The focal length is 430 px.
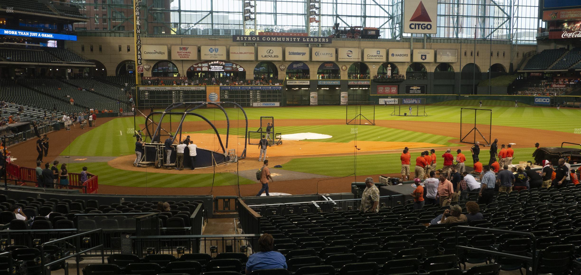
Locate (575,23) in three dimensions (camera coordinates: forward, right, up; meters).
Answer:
(72.50, 48.40, 19.30)

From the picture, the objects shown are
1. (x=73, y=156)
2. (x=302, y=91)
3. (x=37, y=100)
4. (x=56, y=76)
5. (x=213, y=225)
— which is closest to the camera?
(x=213, y=225)

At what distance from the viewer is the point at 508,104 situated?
67.6 metres

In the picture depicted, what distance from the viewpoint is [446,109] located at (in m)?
62.8

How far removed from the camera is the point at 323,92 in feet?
247

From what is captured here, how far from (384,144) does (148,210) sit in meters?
23.3

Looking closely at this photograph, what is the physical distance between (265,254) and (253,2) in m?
74.9

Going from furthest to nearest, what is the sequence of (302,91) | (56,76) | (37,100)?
(302,91) > (56,76) > (37,100)

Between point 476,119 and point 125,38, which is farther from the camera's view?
point 125,38

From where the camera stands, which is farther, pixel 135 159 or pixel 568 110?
pixel 568 110

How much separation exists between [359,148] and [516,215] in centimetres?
2024

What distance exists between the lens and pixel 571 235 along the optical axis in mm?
8000

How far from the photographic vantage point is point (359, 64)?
78.0 meters

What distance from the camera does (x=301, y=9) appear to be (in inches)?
3125

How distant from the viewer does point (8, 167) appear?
21234 millimetres

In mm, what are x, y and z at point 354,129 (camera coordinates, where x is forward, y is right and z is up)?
(36906, 5542, 666)

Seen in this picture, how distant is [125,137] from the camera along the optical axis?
35719 millimetres

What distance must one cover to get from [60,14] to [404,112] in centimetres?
4984

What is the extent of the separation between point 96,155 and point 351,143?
59.1 ft

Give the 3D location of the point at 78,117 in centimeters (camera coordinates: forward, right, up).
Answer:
(4434, -2200, 210)

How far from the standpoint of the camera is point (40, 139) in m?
25.6

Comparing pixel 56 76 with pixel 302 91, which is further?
pixel 302 91

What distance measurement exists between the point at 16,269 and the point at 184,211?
521 centimetres
